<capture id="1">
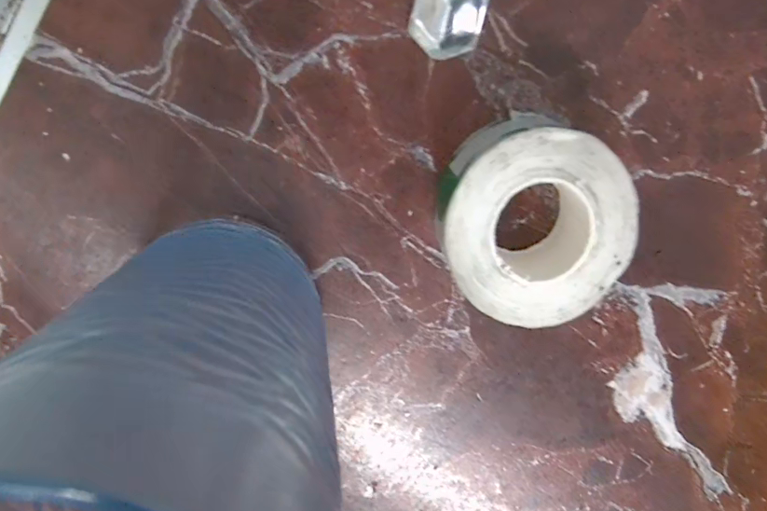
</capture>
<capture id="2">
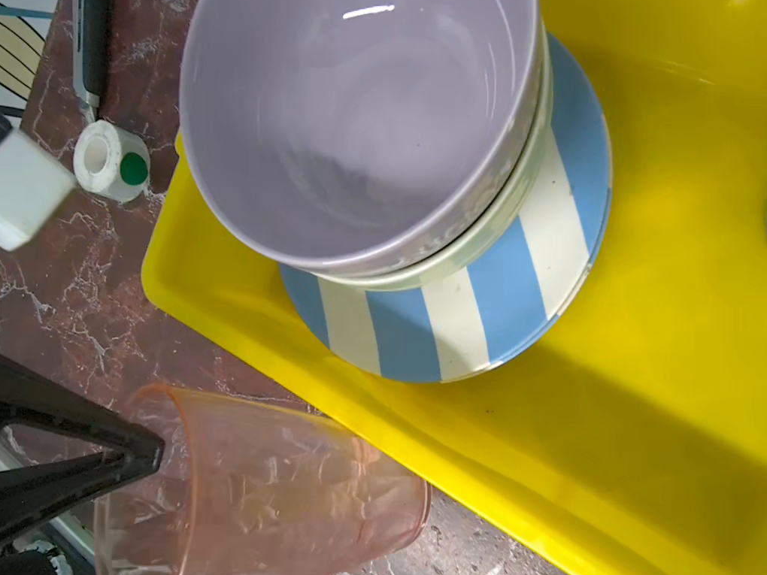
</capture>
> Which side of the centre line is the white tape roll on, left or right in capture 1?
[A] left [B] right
B
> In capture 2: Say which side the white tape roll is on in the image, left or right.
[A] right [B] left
B
